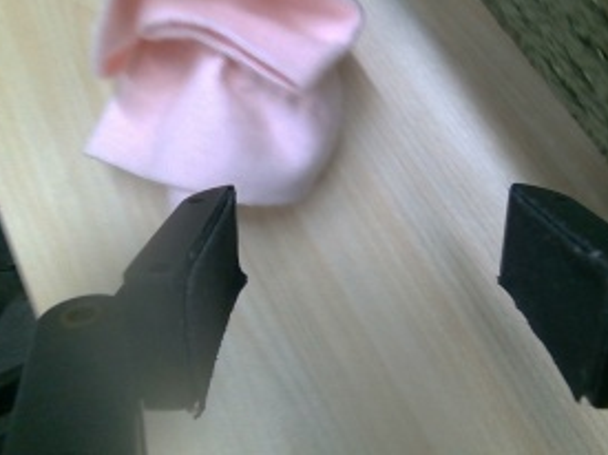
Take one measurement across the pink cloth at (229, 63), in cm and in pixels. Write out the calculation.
True span ~ 8.1 cm
Endpoints: (95, 52), (333, 72)
Span in pixels = sqrt((333 - 95)**2 + (72 - 52)**2) = 239 px
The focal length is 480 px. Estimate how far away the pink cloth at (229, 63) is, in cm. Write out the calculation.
Depth = focal length * true span / span in pixels = 480 * 8.1 / 239 = 16.3 cm
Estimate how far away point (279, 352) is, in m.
0.161
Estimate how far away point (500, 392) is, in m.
0.144
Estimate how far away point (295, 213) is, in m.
0.168
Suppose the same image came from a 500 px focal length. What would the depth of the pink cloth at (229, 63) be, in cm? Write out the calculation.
Depth = focal length * true span / span in pixels = 500 * 8.1 / 239 = 16.9 cm
